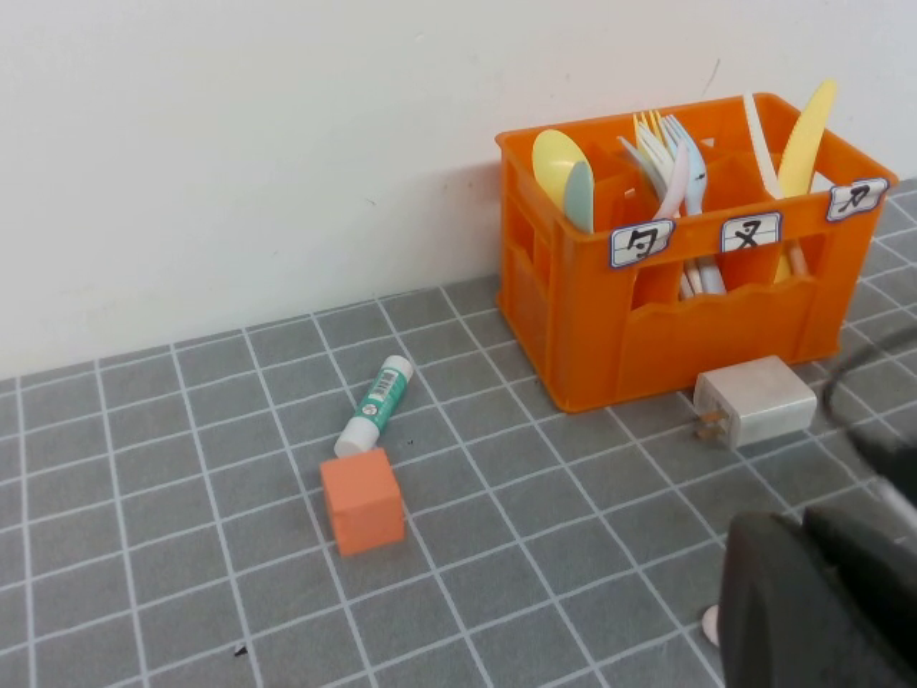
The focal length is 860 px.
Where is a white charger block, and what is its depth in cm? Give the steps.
Location: (755, 403)
Opposite edges: (697, 417), (807, 386)
Apparent span = √((807 - 697)² + (417 - 386)²) = 114 px
Real span ≈ 6.7 cm
Distance from the camera = focal length · real span / apparent span = 860 · 6.7 / 114 = 50.5 cm
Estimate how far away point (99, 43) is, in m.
0.495
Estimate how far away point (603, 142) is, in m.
0.579
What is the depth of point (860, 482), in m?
0.503
